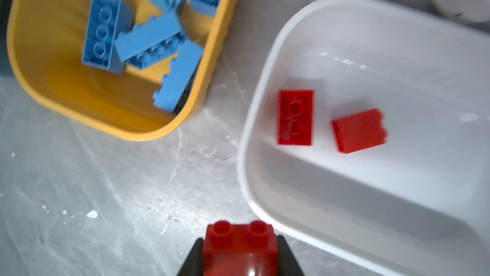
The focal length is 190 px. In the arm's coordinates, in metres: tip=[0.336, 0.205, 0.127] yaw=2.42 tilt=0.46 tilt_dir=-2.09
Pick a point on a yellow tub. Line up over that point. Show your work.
Yellow tub: at (107, 100)
Spot straight below the gripper: (233, 248)
Gap right in the picture: about -0.145 m
Gap up in the picture: about 0.084 m
Picture right, in the arm's axes = (cos(yaw), sin(yaw)) = (cos(2.42), sin(2.42)) = (-0.751, 0.661)
Picture up, in the arm's axes = (-sin(yaw), cos(yaw)) = (-0.661, -0.751)
Move = gap right * picture right + gap up * picture up = -0.145 * (-0.751, 0.661) + 0.084 * (-0.661, -0.751) = (0.053, -0.159) m
Target = tip + move = (0.336, 0.205) + (0.053, -0.159) = (0.389, 0.046) m
Length of the move = sqrt(0.053^2 + (-0.159)^2) = 0.168 m
Lined up before the move (within 0.02 m)? 0.168 >= 0.02, so no
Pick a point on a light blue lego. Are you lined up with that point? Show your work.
Light blue lego: at (111, 14)
Spot straight below the gripper: (233, 248)
Gap right in the picture: about -0.124 m
Gap up in the picture: about 0.156 m
Picture right, in the arm's axes = (cos(yaw), sin(yaw)) = (cos(2.42), sin(2.42)) = (-0.751, 0.661)
Picture up, in the arm's axes = (-sin(yaw), cos(yaw)) = (-0.661, -0.751)
Move = gap right * picture right + gap up * picture up = -0.124 * (-0.751, 0.661) + 0.156 * (-0.661, -0.751) = (-0.010, -0.199) m
Target = tip + move = (0.336, 0.205) + (-0.010, -0.199) = (0.326, 0.006) m
Length of the move = sqrt((-0.010)^2 + (-0.199)^2) = 0.199 m
Lined up (within 0.02 m)? 0.199 >= 0.02, so no
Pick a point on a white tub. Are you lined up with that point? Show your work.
White tub: at (397, 205)
Spot straight below the gripper: (233, 248)
Gap right in the picture: about 0.154 m
Gap up in the picture: about -0.013 m (measured in the arm's xy plane; from this camera angle, the point appears above the landing spot)
Picture right, in the arm's axes = (cos(yaw), sin(yaw)) = (cos(2.42), sin(2.42)) = (-0.751, 0.661)
Picture up, in the arm's axes = (-sin(yaw), cos(yaw)) = (-0.661, -0.751)
Move = gap right * picture right + gap up * picture up = 0.154 * (-0.751, 0.661) + (-0.013) * (-0.661, -0.751) = (-0.107, 0.112) m
Target = tip + move = (0.336, 0.205) + (-0.107, 0.112) = (0.229, 0.317) m
Length of the move = sqrt((-0.107)^2 + 0.112^2) = 0.155 m
Lined up (within 0.02 m)? 0.155 >= 0.02, so no
